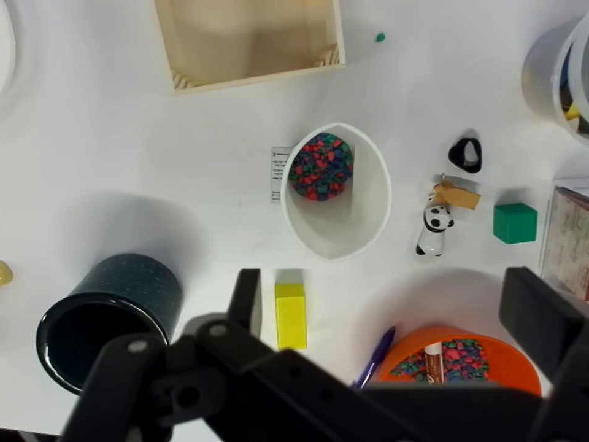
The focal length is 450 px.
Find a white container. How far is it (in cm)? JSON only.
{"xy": [335, 224], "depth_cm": 36.8}
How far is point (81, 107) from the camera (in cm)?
39.3
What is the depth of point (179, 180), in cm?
42.1
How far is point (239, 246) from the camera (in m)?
0.45
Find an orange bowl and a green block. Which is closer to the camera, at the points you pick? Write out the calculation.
Orange bowl: pixel (513, 372), depth ≈ 47.9 cm
Green block: pixel (515, 217), depth ≈ 42.3 cm
Compare the depths: 42.3 < 47.9
Closer to the camera: green block
